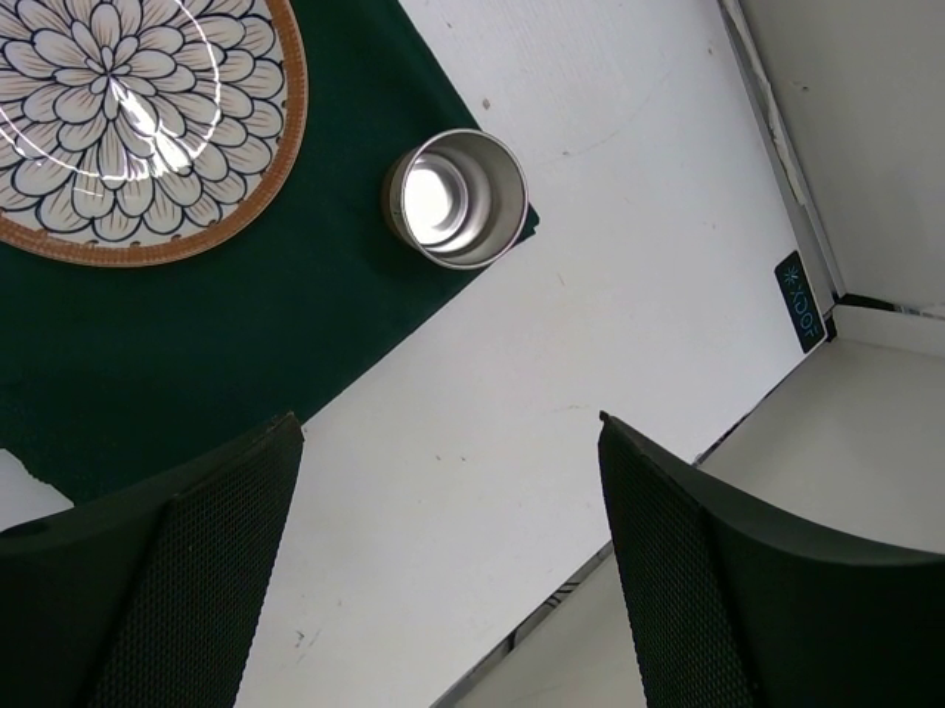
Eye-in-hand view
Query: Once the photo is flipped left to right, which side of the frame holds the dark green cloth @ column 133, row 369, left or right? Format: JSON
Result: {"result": "right"}
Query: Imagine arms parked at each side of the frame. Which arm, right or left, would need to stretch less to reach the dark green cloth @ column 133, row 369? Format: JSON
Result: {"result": "left"}
